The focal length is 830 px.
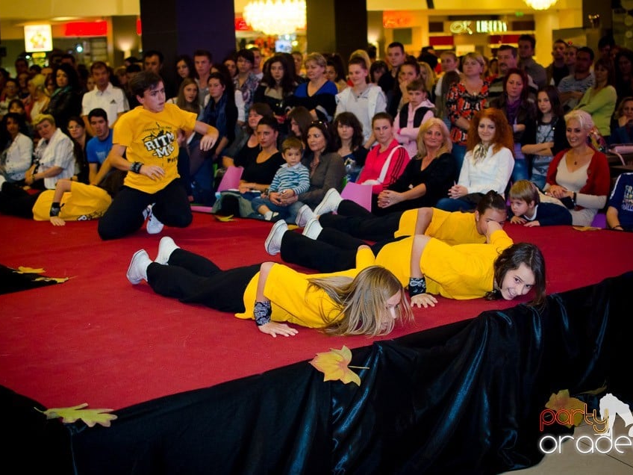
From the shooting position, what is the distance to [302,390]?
9.25 feet

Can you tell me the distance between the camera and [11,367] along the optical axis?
9.94 feet

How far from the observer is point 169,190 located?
222 inches

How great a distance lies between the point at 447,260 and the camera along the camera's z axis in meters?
3.70

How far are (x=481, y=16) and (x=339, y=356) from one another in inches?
814

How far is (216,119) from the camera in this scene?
7.55 meters

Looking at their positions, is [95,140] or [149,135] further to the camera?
[95,140]

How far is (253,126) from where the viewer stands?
6.96m

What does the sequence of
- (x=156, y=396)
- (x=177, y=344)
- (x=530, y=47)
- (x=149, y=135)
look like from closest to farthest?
(x=156, y=396) < (x=177, y=344) < (x=149, y=135) < (x=530, y=47)

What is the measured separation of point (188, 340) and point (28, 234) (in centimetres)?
299

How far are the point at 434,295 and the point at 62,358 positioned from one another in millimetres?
1717

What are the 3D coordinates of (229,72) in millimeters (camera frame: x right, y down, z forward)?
(-875, -1664, 8307)

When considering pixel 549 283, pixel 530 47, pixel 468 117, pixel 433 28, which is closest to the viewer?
pixel 549 283

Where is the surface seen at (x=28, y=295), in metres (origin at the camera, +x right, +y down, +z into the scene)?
(-1.45, 0.29, 4.15)

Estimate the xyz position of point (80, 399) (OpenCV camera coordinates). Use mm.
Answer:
(-765, 525, 2677)

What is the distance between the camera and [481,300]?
3745 millimetres

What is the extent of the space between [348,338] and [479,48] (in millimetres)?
20177

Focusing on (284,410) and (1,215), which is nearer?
(284,410)

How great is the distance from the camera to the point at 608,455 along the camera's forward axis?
3287mm

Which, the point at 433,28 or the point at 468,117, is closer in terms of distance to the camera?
the point at 468,117

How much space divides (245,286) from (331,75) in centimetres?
494

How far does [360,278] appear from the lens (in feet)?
10.5

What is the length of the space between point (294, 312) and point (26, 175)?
5347mm
